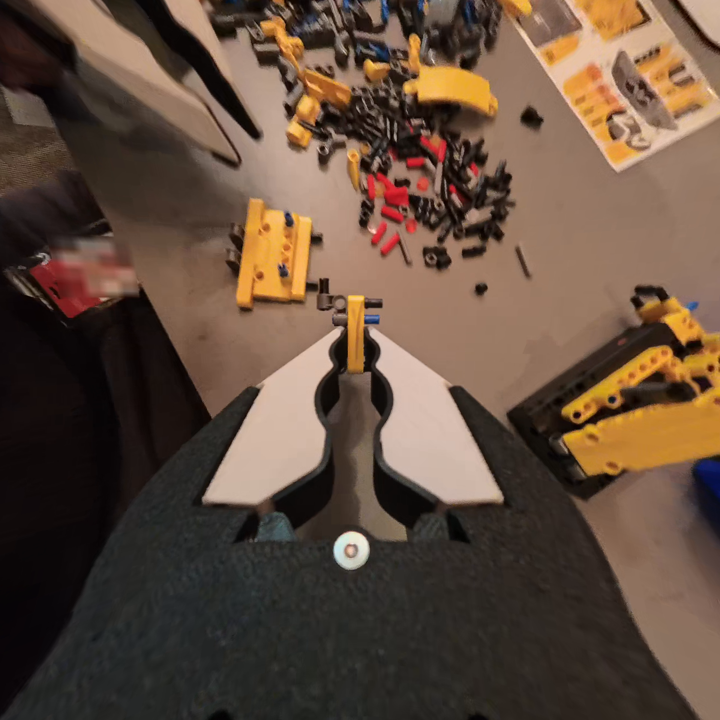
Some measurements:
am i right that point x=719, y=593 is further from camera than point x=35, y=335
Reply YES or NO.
NO
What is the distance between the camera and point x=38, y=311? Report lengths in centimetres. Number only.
24.3
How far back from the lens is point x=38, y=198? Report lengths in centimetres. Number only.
26.2
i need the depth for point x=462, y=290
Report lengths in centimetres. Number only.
20.6
